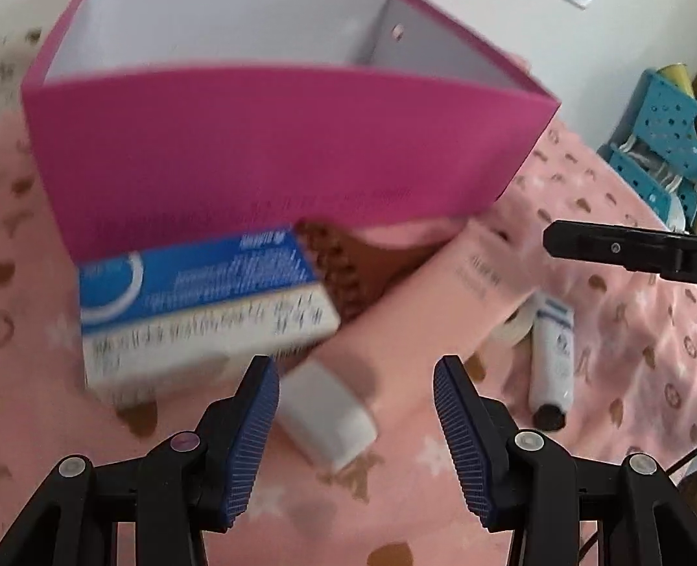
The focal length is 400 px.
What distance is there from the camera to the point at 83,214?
15.0 cm

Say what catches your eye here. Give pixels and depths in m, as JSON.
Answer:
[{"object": "pink tube", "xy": [420, 306], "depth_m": 0.179}, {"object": "pink box", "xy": [284, 157], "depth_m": 0.174}]

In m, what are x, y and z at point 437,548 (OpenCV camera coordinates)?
(0.036, 0.111, 0.136)

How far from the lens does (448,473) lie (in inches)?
6.28

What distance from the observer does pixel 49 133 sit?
11.2 cm

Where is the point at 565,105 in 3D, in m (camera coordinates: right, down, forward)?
(0.408, -0.331, 0.618)

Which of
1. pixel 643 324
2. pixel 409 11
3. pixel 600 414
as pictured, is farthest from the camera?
pixel 409 11

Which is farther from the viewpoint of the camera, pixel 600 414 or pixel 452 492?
pixel 600 414

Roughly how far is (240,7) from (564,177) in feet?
1.203

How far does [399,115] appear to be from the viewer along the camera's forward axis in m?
0.178

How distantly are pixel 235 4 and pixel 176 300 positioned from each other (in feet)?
0.961

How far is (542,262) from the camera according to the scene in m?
0.269

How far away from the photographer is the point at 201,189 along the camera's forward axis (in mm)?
170

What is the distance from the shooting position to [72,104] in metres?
0.109

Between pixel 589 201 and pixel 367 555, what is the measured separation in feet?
1.245

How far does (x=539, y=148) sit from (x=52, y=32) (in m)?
0.453

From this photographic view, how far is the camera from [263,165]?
17.4cm

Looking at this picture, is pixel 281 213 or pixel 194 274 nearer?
pixel 194 274
